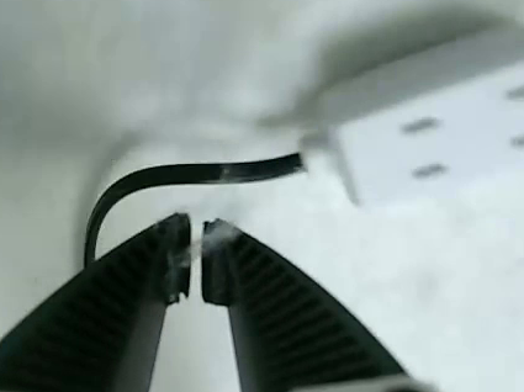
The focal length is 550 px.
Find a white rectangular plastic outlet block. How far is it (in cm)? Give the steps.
Pixel: (448, 128)
Opposite edges: (413, 55), (461, 188)
Span in pixels = sqrt((461 - 413)**2 + (188 - 55)**2) = 141 px
Actual span ~ 3.3 cm
Depth = focal length * actual span / span in pixels = 550 * 3.3 / 141 = 12.9 cm
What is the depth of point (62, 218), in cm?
15.7
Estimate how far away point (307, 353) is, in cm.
9.0
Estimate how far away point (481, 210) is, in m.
0.15
